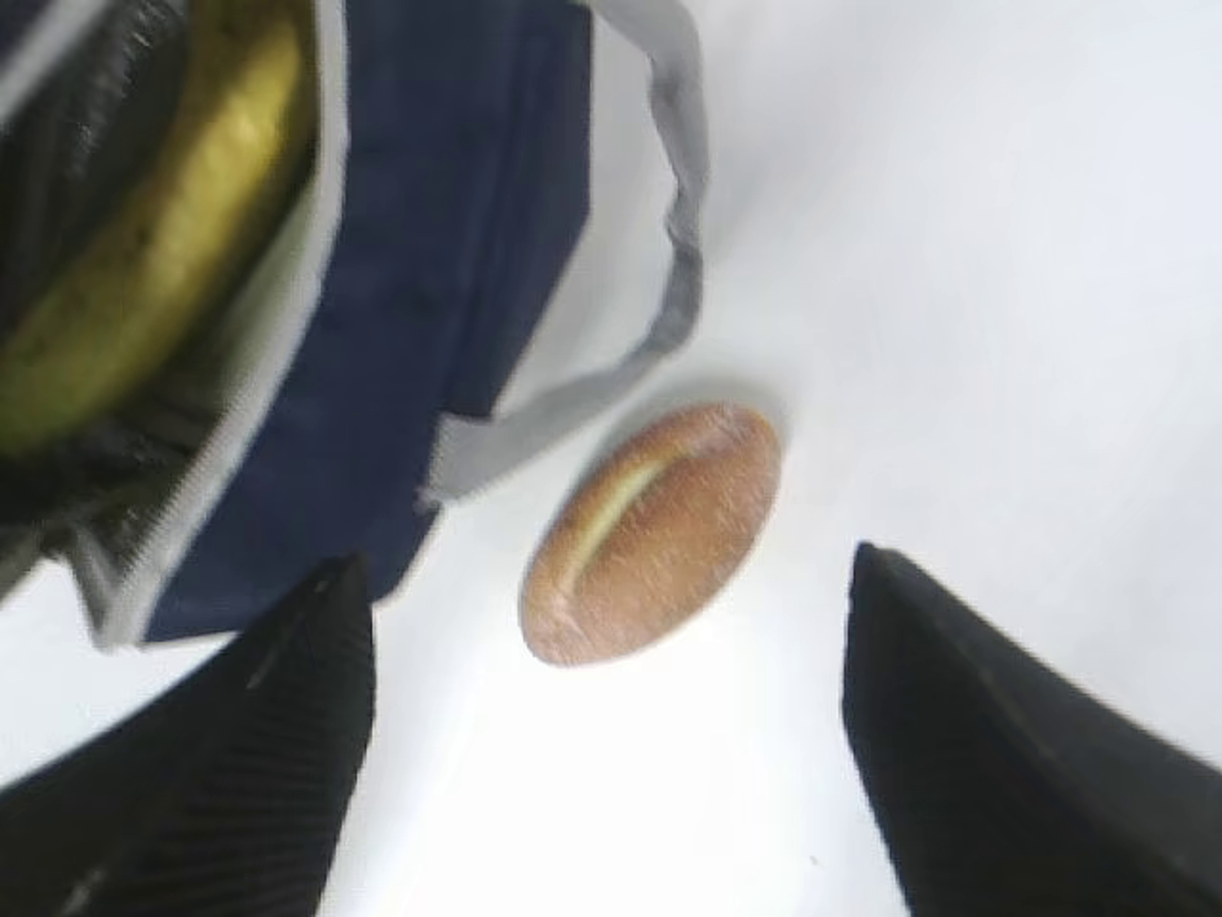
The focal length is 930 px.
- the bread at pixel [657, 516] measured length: 0.117 m
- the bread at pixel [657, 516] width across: 0.058 m
